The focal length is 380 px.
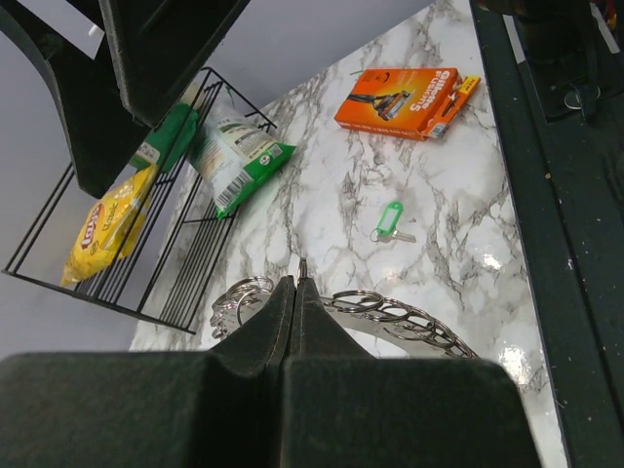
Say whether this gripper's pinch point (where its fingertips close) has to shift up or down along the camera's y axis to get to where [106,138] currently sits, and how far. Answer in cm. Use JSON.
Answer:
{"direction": "up", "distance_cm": 7.7}

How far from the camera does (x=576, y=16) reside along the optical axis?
1.203 feet

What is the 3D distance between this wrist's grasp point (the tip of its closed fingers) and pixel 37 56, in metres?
0.204

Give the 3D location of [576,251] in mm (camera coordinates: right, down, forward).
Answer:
(229, 11, 330)

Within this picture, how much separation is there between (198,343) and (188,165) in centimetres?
50.8

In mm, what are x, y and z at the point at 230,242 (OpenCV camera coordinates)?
(-149, 6, 679)

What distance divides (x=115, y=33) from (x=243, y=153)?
0.516 m

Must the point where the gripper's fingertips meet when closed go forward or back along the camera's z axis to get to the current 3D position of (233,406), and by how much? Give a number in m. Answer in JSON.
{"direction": "back", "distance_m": 0.102}

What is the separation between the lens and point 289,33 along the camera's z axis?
0.743m

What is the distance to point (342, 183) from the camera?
1.848 feet

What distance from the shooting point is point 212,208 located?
0.759m

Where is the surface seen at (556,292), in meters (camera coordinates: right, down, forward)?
(0.208, 0.046, 0.325)

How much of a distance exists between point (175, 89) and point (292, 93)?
2.262 feet

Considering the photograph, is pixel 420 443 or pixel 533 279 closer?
pixel 420 443

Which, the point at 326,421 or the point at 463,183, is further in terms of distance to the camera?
the point at 463,183

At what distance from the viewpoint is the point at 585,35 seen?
0.379 metres

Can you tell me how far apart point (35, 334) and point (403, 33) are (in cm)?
79.8

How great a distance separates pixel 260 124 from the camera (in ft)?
2.549

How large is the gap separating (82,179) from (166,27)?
0.101 meters

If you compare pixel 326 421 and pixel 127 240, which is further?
pixel 127 240

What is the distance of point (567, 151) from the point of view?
0.373 m

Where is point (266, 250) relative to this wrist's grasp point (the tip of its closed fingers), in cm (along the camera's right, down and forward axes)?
(-6.9, -0.1, 45.5)

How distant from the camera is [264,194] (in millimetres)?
681

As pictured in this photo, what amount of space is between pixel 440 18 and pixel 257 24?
0.343 m

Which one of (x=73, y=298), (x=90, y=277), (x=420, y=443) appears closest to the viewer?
(x=420, y=443)

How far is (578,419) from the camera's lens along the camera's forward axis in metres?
0.278

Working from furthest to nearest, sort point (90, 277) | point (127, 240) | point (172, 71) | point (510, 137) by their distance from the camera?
point (90, 277), point (127, 240), point (510, 137), point (172, 71)
